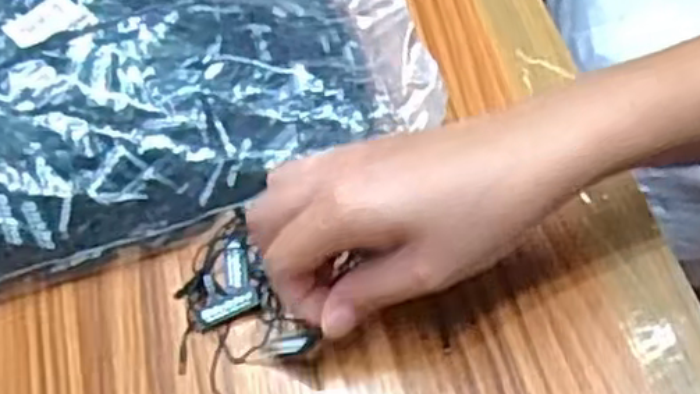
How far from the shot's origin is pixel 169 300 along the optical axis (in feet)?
1.38

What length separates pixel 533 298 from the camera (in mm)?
390

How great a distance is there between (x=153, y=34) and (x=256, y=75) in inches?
2.03

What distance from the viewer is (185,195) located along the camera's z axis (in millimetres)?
424

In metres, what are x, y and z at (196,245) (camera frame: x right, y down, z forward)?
(-0.067, 0.021, 0.427)

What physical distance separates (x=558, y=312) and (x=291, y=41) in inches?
7.46

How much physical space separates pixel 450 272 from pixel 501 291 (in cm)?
6.7

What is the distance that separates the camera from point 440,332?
1.283 ft

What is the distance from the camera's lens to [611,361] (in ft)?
1.22

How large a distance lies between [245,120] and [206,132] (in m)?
0.02

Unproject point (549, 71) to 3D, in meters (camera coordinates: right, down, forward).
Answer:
(0.105, -0.066, 0.458)

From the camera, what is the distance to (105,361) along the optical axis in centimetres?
40.8

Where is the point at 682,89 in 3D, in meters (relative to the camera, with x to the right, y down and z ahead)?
(0.131, -0.042, 0.337)

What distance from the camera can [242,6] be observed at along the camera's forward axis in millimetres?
456

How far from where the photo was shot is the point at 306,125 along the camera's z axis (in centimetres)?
43.4

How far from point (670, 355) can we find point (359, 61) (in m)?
0.21

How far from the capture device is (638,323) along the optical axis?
0.38 meters

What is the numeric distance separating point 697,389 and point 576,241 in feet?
0.27
